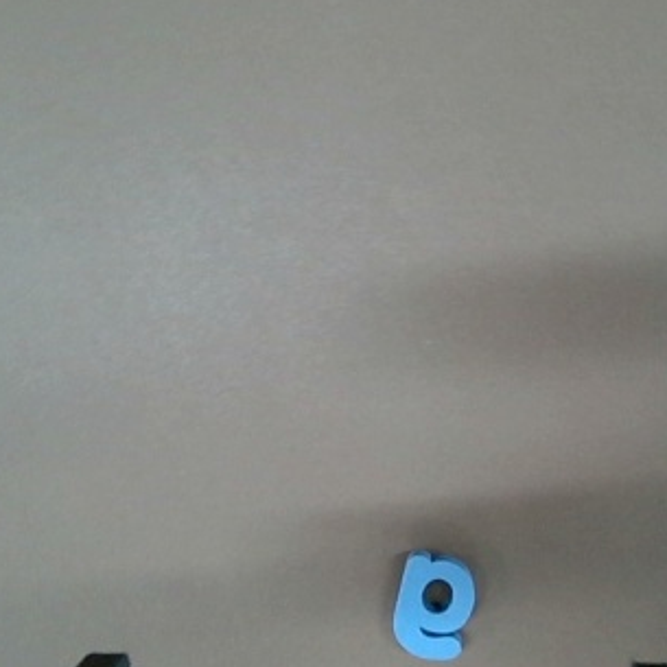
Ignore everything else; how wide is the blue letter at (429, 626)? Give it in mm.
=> The span of the blue letter at (429, 626) from edge to edge is 23 mm.
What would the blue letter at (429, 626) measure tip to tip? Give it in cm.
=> Physically, the blue letter at (429, 626) is about 3.3 cm in length.
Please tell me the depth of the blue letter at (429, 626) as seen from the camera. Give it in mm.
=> From where the picture was taken, the blue letter at (429, 626) is about 268 mm away.
